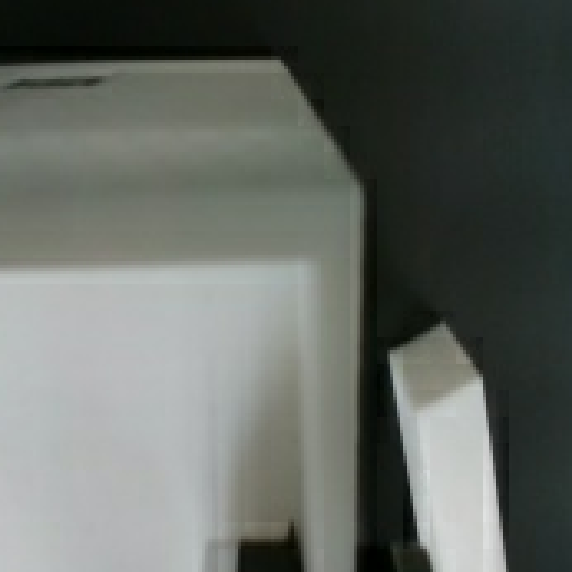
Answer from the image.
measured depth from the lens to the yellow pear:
no yellow pear visible
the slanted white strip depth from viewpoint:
166 millimeters
